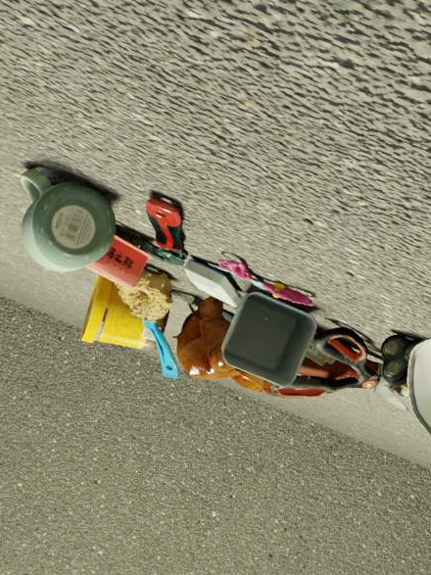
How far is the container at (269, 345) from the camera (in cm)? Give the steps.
Edge pixels: (230, 321), (304, 354)
Physical span ≈ 9.7 cm
Apparent span = √((304 - 230)² + (354 - 321)²) = 81 px
Focal length ≈ 900 px
Depth = focal length · physical span / apparent span = 900 · 9.7 / 81 = 107.8 cm
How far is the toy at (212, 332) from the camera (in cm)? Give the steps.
Edge pixels: (205, 298), (265, 393)
Physical span ≈ 15.7 cm
Apparent span = √((265 - 205)² + (393 - 298)²) = 112 px
Depth = focal length · physical span / apparent span = 900 · 15.7 / 112 = 126.2 cm
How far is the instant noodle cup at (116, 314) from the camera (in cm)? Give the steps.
Edge pixels: (80, 337), (152, 337)
Physical span ≈ 11.0 cm
Apparent span = 152 - 80 = 72 px
Depth = focal length · physical span / apparent span = 900 · 11.0 / 72 = 137.5 cm
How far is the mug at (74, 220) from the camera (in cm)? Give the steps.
Edge pixels: (67, 181), (67, 272)
Physical span ≈ 9.1 cm
Apparent span = 272 - 181 = 91 px
Depth = focal length · physical span / apparent span = 900 · 9.1 / 91 = 90.0 cm
